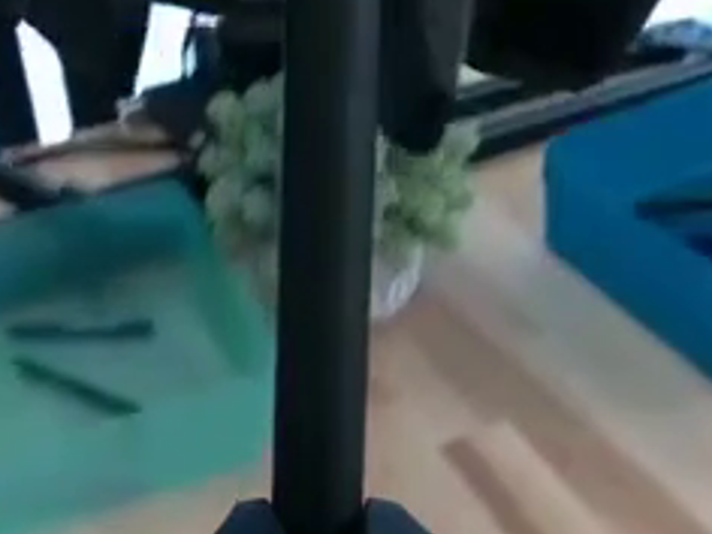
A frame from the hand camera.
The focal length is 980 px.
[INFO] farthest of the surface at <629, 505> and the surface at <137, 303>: the surface at <137, 303>
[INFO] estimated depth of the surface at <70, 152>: 29.0 inches
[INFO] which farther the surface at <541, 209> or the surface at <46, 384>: the surface at <541, 209>
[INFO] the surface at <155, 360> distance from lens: 21.9 inches
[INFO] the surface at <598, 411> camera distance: 21.2 inches
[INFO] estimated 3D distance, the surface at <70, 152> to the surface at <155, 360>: 9.9 inches
